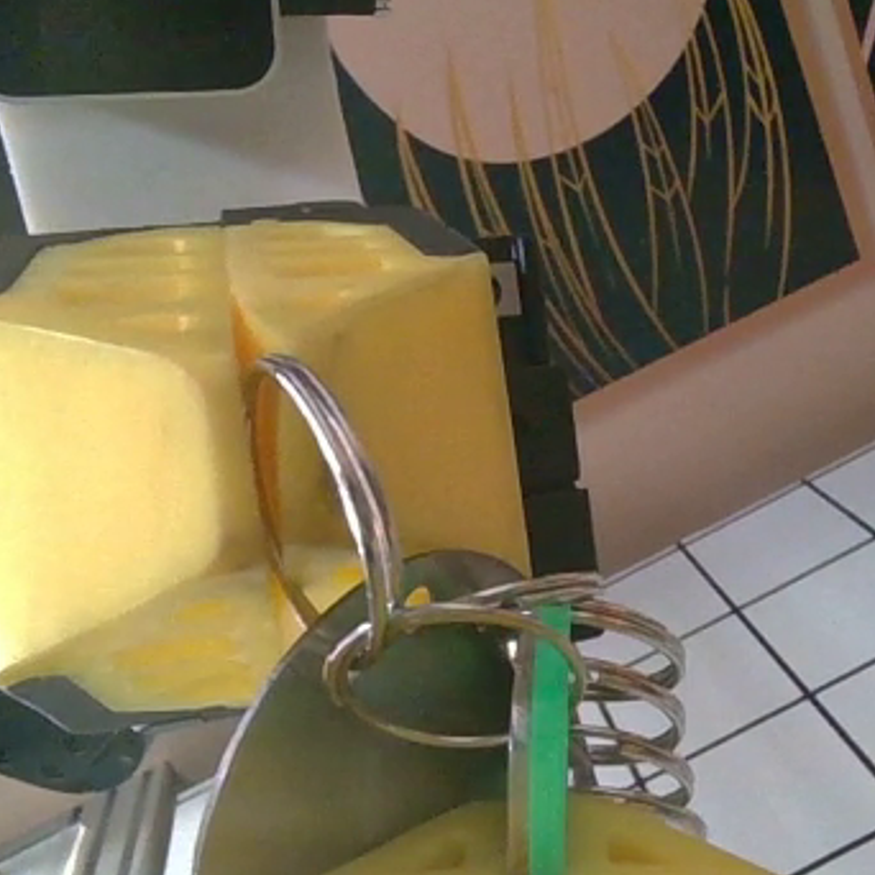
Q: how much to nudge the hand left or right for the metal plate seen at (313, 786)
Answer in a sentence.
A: The lateral shift required before the jaws line up with the metal plate seen at (313, 786) is 1.9 cm to the left.
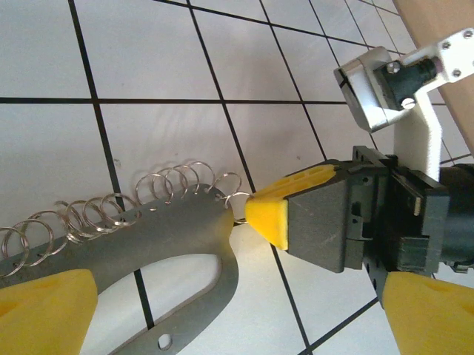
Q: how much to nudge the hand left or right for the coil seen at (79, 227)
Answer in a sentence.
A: The lateral shift required before the jaws line up with the coil seen at (79, 227) is 8.7 cm to the left.
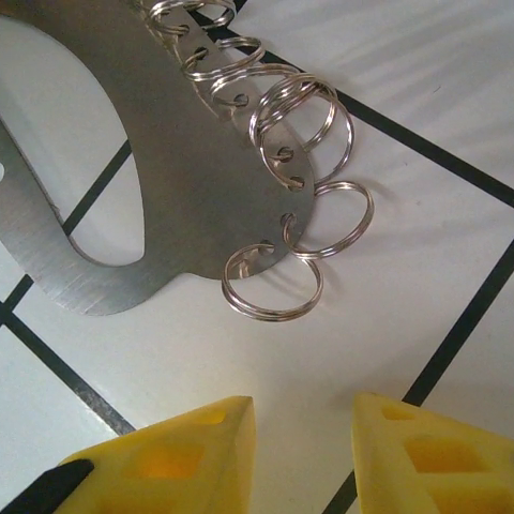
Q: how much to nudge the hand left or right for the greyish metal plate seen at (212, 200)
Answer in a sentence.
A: The lateral shift required before the jaws line up with the greyish metal plate seen at (212, 200) is 2.3 cm to the left.
